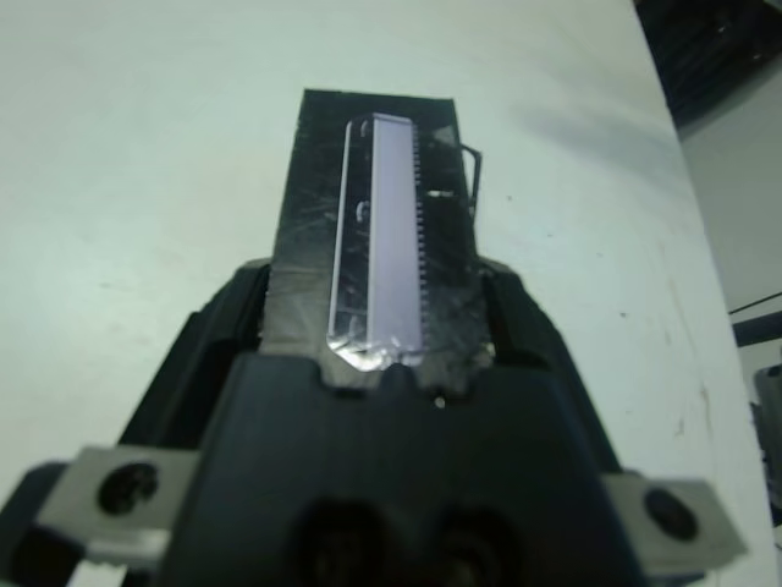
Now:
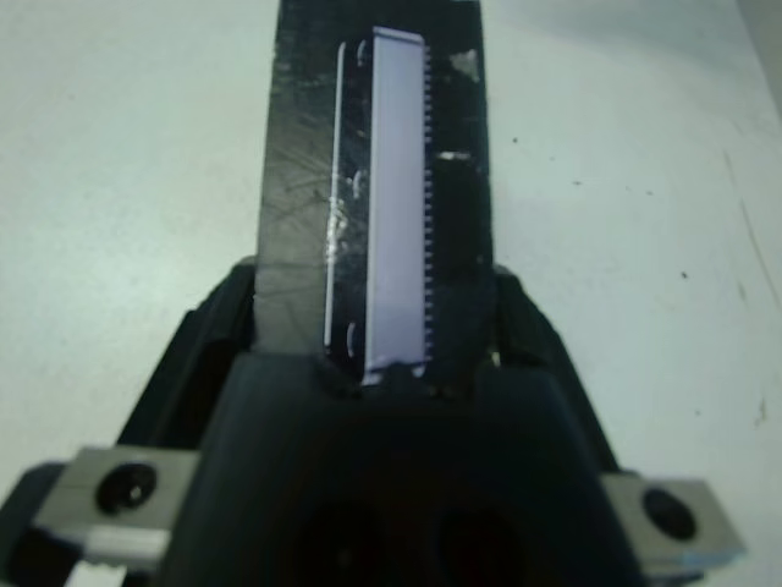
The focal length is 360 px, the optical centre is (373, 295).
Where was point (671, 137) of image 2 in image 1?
[618, 225]
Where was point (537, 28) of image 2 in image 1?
[529, 138]
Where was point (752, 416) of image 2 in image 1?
[672, 429]
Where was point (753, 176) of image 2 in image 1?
[682, 265]
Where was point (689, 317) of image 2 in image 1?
[622, 343]
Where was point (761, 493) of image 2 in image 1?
hidden
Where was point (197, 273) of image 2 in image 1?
hidden
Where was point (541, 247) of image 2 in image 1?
[517, 268]
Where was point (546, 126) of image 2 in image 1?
[528, 196]
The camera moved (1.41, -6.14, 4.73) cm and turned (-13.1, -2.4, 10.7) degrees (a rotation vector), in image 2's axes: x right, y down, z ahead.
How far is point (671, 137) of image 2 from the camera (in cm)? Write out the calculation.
In image 1: (618, 225)
Lens distortion: small
Corrected for the turn = (618, 225) rotated by (13.1, 2.4, -10.7) degrees = (637, 77)
Shift in y = 77 - 137 = -60 px
Pixels from centre = 77 - 295 = -218 px
Depth = (focal length * move down - pixels from centre * move ahead) / shift = (360 * (-6.14) - (-218) * 4.73) / (-60) = (-2210.4 - (-1031.14)) / (-60) = -1179.26 / (-60) = 19.7 cm
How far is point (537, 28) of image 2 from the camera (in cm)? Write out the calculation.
In image 1: (529, 138)
Lens distortion: small
Corrected for the turn = (529, 138) rotated by (13.1, 2.4, -10.7) degrees = (527, -12)
Shift in y = -12 - 28 = -40 px
Pixels from centre = -12 - 295 = -307 px
Depth = (focal length * move down - pixels from centre * move ahead) / shift = (360 * (-6.14) - (-307) * 4.73) / (-40) = (-2210.4 - (-1452.11)) / (-40) = -758.29 / (-40) = 19.0 cm
